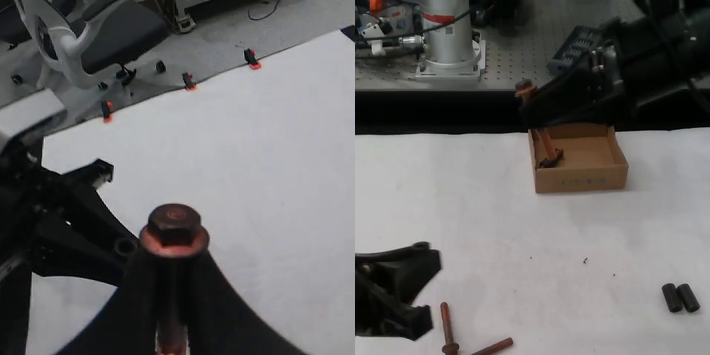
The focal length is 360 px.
depth reading for the spot at pixel <125, 115> (mm) = 675
depth reading for the copper bolt near <174, 228> (mm) = 91
the spot at pixel <89, 212> depth from viewpoint (mm) = 247
the spot at pixel <39, 305> compared to the spot at pixel <89, 44>, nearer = spot at pixel <39, 305>
nearer of the spot at pixel <148, 198> and the spot at pixel <169, 211> = spot at pixel <169, 211>
camera depth of the spot at pixel <112, 113> (mm) = 688
the copper bolt near <174, 228> ↔ the spot at pixel <125, 115> distance (mm) = 606
direct distance the spot at pixel <89, 44>–the spot at pixel <39, 305> (mm) = 1096
